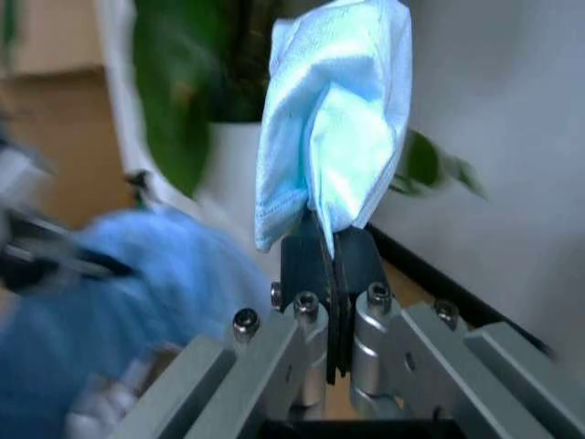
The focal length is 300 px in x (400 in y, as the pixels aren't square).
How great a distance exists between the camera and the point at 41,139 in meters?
0.883

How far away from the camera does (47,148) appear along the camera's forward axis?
2.941 ft

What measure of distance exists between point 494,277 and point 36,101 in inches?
50.21

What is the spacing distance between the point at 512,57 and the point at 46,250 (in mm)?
775

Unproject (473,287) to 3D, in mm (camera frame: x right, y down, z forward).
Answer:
(464, 124, 735)

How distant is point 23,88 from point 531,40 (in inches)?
48.32

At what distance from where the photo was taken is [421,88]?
72.0 centimetres

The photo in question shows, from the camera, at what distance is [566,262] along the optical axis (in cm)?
57.3

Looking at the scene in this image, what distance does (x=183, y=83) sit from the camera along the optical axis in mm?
309

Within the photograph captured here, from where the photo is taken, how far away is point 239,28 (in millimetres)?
320

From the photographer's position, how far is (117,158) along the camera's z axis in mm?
1023

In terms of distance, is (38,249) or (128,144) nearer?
(38,249)

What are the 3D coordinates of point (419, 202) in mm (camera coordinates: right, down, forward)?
(355, -39, 800)

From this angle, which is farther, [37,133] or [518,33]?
[37,133]

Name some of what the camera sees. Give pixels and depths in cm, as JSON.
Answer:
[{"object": "crumpled pale-blue face mask", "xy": [333, 129], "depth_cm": 13.2}]

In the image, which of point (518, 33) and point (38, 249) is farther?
point (518, 33)

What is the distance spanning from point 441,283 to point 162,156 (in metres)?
0.727

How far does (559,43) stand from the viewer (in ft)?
1.677
